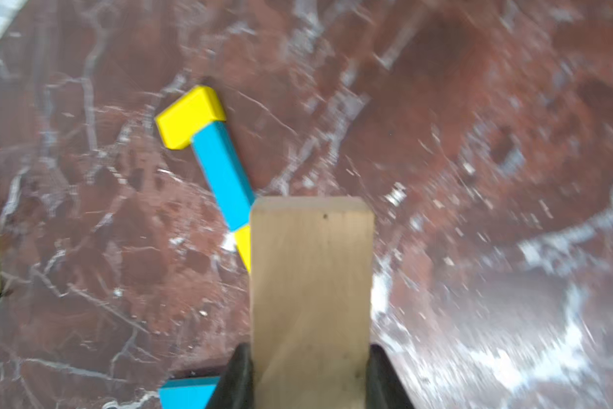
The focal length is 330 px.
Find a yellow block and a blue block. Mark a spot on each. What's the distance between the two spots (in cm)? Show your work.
Yellow block: pixel (194, 111), depth ≈ 29.9 cm
Blue block: pixel (227, 179), depth ≈ 29.0 cm
Gap in the image plane ≈ 6.5 cm
Depth gap = 29.9 − 29.0 = 0.9 cm
Straight-line distance = √(gap in the image plane² + depth gap²) = √(6.5² + 0.9²) = 6.6 cm
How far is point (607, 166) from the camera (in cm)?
19.4
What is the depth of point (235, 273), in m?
0.312
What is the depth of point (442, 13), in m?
0.225
